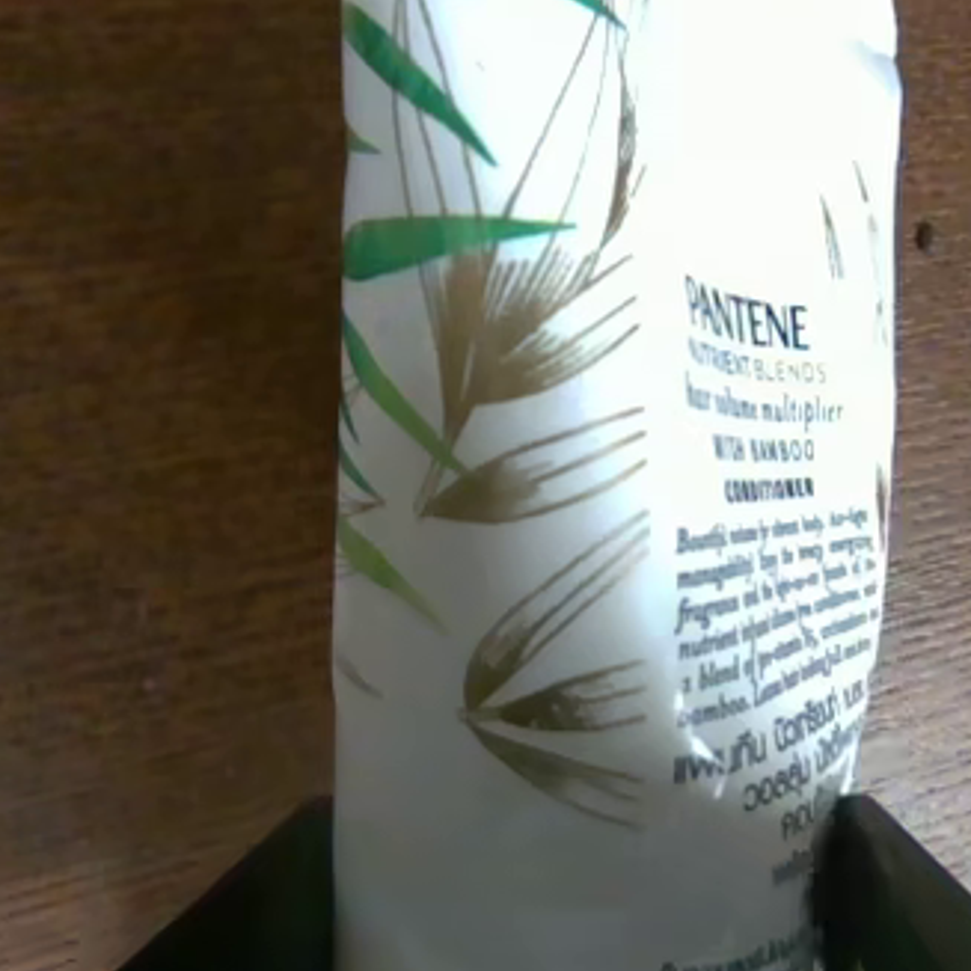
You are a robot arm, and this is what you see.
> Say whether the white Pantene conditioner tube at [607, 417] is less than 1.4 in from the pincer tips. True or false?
false
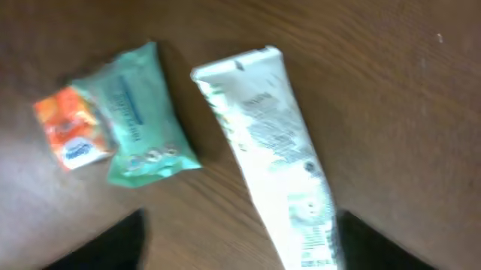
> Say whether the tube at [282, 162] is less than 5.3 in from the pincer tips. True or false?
true
